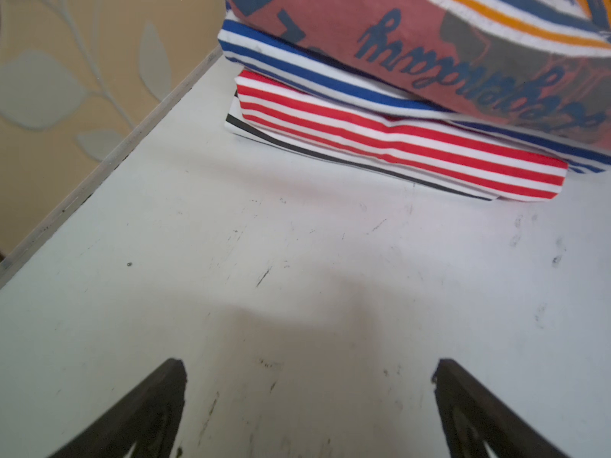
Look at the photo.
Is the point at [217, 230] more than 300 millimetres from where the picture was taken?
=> no
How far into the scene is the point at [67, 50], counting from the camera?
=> approx. 21.4 centimetres
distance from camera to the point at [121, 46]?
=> approx. 25.4 centimetres
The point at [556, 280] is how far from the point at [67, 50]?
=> approx. 39.5 centimetres
